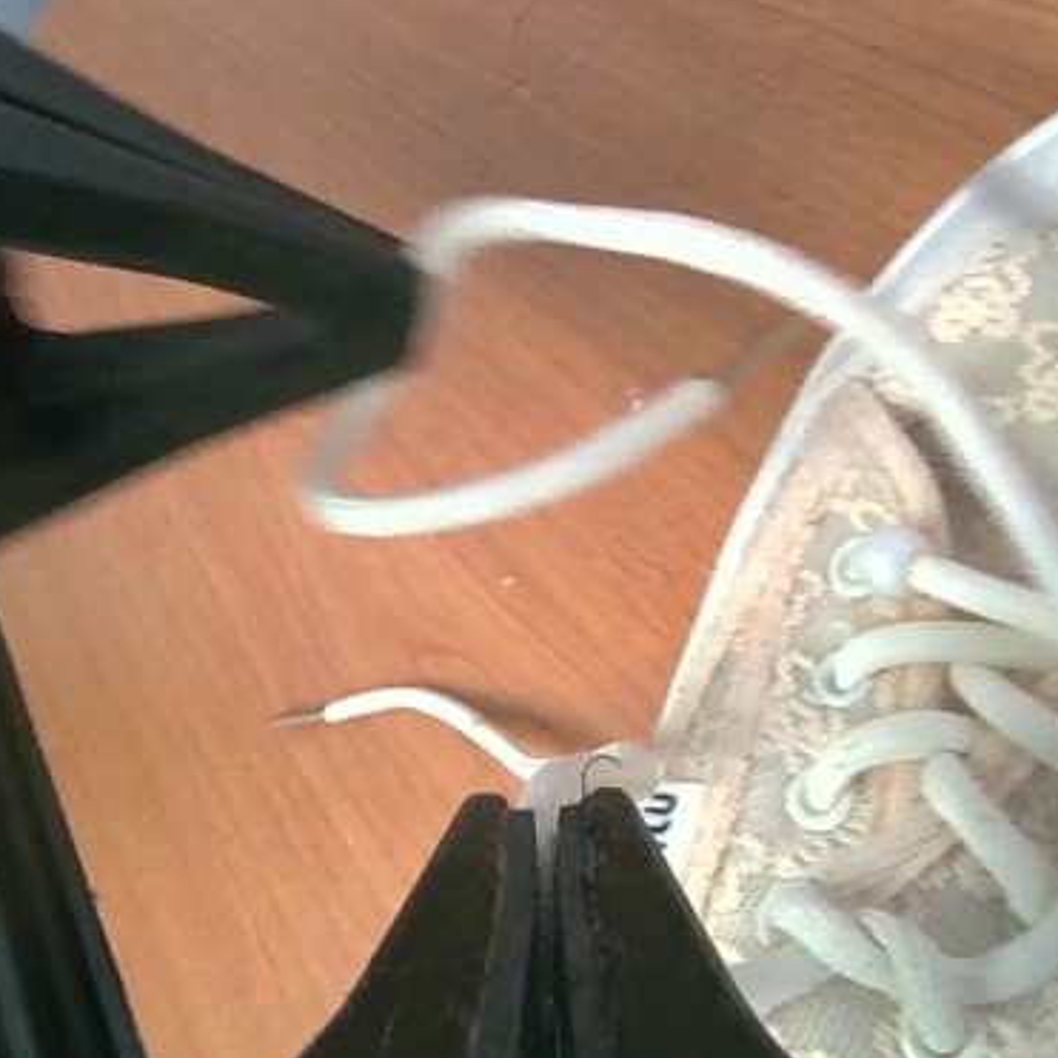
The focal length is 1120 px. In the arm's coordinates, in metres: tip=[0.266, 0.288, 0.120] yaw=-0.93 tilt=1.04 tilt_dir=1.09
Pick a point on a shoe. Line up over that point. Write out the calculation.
Shoe: pixel (1033, 856)
Going straight down, the gripper lands at: (780, 884)
Error right in the image ≈ 0.027 m
Error up in the image ≈ 0.002 m
Image right, in the arm's axes = (cos(yaw), sin(yaw)) = (cos(-0.93), sin(-0.93)) = (0.598, -0.802)
Image up, in the arm's axes = (-sin(yaw), cos(yaw)) = (0.802, 0.598)
Move = error right × image right + error up × image up = 0.027 × (0.598, -0.802) + 0.002 × (0.802, 0.598) = (0.018, -0.020) m
New position = tip + move = (0.266, 0.288) + (0.018, -0.020) = (0.284, 0.268) m
Distance to move = √(0.018² + (-0.020)²) = 0.027 m
Lined up to begin with (within 0.02 m)? 0.027 ≥ 0.02, so no
